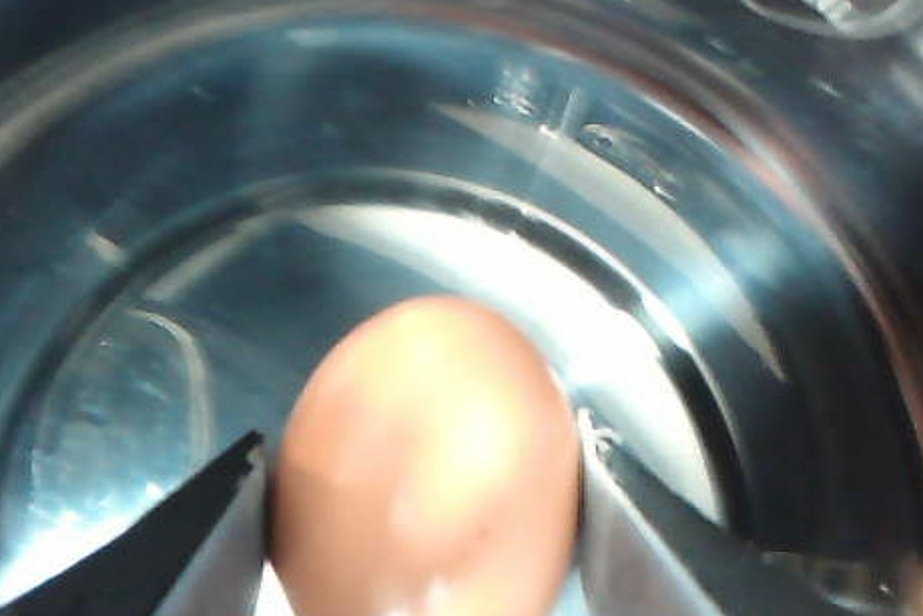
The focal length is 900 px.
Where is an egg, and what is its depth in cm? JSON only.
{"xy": [426, 478], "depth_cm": 11.2}
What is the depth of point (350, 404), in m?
0.118
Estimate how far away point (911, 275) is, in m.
0.127
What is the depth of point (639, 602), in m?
0.113
